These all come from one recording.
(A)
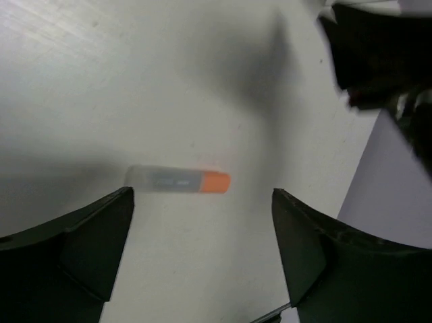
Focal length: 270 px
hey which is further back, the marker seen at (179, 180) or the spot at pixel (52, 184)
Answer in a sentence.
The more distant is the marker seen at (179, 180).
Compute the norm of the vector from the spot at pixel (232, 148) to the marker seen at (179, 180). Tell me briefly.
Estimated: 0.090 m.
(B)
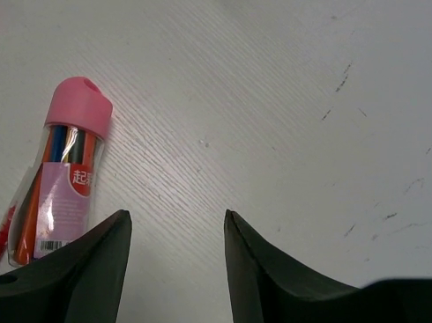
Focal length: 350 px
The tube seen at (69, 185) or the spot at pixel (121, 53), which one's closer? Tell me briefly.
The tube seen at (69, 185).
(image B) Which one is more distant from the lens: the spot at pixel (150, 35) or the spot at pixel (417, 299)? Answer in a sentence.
The more distant is the spot at pixel (150, 35).
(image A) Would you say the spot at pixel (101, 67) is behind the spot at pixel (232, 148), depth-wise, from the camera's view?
no
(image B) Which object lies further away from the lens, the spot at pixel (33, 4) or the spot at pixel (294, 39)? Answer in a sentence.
The farther one is the spot at pixel (294, 39).
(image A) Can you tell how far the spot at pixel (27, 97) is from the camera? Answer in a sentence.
The depth is 0.161 m.
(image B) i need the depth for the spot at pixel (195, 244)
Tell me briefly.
Somewhere near 0.264 m.
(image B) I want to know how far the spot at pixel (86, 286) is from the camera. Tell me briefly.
Approximately 0.083 m.
